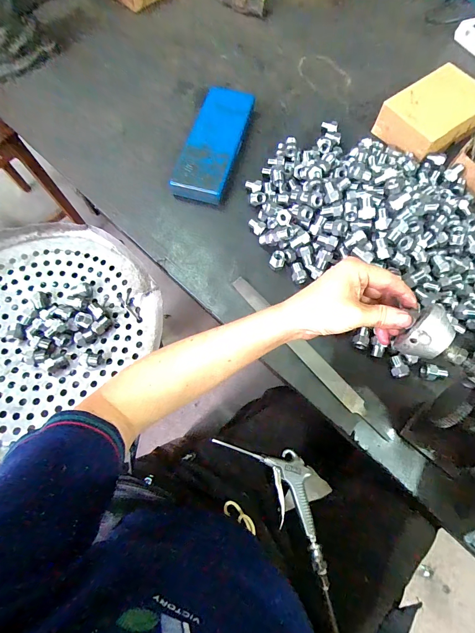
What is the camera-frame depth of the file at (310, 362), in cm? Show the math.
Opposite edges: (232, 285), (392, 428)
True size parallel to the image plane ≈ 30.6 cm
Size in pixels = √((392 − 232)² + (428 − 285)²) = 215 px
Focal length ≈ 310 px
Distance from the camera = focal length × true size ÷ size in pixels = 310 × 30.6 ÷ 215 = 44.1 cm
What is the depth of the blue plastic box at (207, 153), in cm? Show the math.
Opposite edges: (232, 89), (192, 201)
True size parallel to the image plane ≈ 21.4 cm
Size in pixels = √((232 − 192)² + (201 − 89)²) = 119 px
Distance from the camera = focal length × true size ÷ size in pixels = 310 × 21.4 ÷ 119 = 55.7 cm
